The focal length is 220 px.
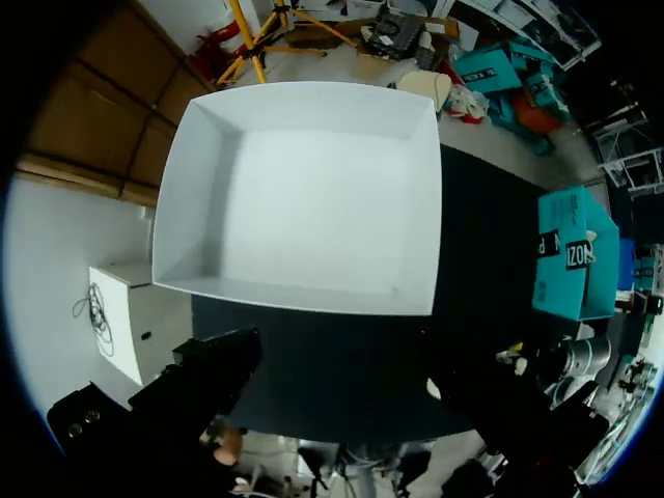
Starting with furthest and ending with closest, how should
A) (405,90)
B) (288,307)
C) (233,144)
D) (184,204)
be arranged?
1. (405,90)
2. (233,144)
3. (184,204)
4. (288,307)

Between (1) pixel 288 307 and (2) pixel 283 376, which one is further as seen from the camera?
(2) pixel 283 376

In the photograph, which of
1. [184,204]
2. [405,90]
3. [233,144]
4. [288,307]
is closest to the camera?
[288,307]

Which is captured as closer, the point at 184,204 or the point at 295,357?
the point at 184,204

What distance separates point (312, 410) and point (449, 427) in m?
0.361

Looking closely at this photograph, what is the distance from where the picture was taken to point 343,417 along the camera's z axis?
1.230 feet

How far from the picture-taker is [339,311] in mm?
239

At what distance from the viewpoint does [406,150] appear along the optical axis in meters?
0.366

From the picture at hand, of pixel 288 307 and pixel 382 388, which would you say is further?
pixel 382 388

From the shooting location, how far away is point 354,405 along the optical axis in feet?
1.229

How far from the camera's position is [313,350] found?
0.373 metres

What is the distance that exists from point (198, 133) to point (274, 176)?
0.551ft

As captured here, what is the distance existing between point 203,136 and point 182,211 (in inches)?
5.57

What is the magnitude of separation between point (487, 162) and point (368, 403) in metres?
0.578

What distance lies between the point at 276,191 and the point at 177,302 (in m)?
0.917

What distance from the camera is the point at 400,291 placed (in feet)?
1.152

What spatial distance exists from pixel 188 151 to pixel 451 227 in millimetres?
483

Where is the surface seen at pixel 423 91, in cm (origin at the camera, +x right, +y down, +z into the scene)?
(50.7, -96.0, 95.6)

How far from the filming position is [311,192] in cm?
36.8

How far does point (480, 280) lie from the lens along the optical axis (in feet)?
1.227

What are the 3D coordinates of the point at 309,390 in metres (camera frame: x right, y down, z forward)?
(-0.056, 0.270, 0.374)

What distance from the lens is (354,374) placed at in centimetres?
37.4

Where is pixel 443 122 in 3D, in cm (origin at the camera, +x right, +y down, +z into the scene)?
(69.9, -87.2, 113.8)
